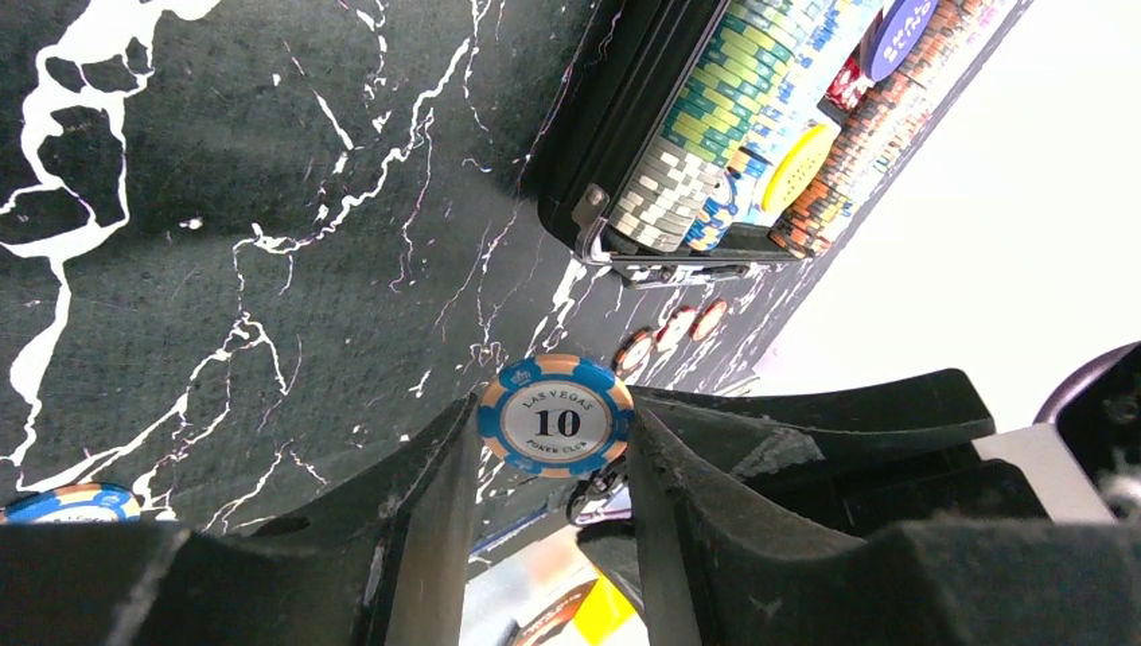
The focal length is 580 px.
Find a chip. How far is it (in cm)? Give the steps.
Pixel: (556, 403)
Opposite edges: (540, 476), (570, 355)
Size in pixels = √((570 - 540)² + (476 - 355)²) = 125 px
Real size ≈ 3.2 cm
Distance from the camera = focal length × real size / size in pixels = 580 × 3.2 / 125 = 14.8 cm
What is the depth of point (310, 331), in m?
0.18
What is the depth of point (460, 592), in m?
0.10
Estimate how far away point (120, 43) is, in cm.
10.5
